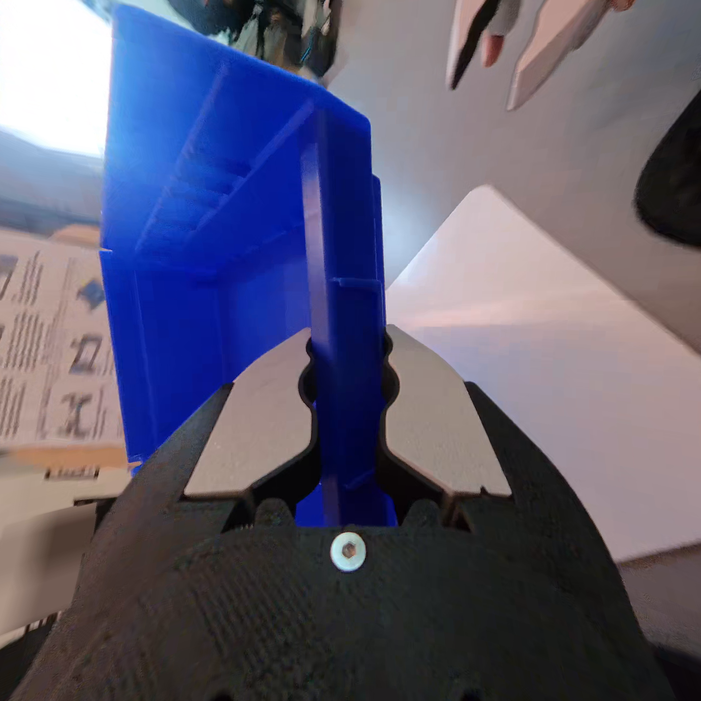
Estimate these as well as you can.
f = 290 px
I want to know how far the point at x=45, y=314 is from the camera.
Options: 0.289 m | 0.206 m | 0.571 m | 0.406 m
0.406 m
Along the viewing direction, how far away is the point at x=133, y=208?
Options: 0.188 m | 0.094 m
0.188 m
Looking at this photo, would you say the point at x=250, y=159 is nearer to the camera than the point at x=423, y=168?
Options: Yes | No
Yes
